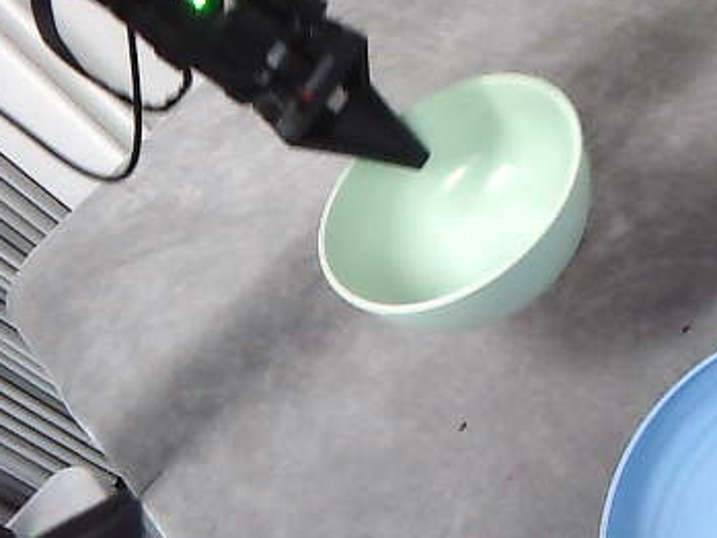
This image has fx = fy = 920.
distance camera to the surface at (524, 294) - 15.5 inches
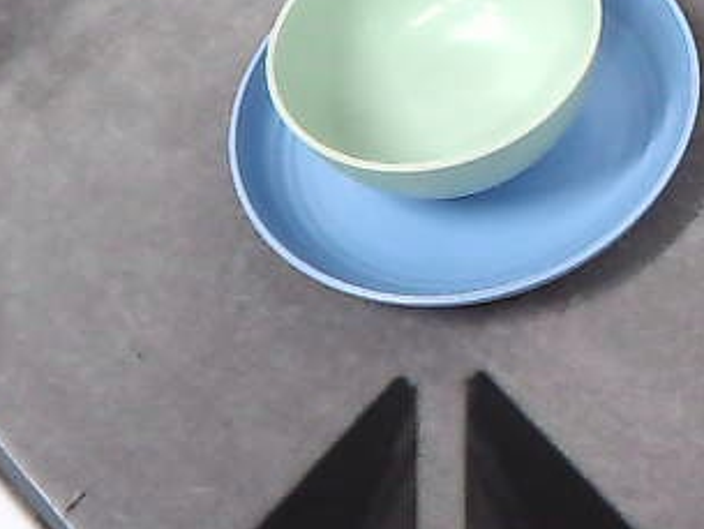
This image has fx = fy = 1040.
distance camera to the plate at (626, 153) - 16.1 inches
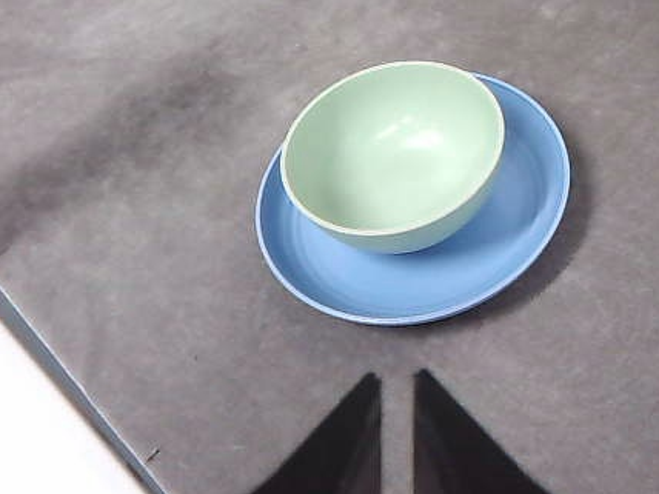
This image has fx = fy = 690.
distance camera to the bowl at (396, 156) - 18.2 inches
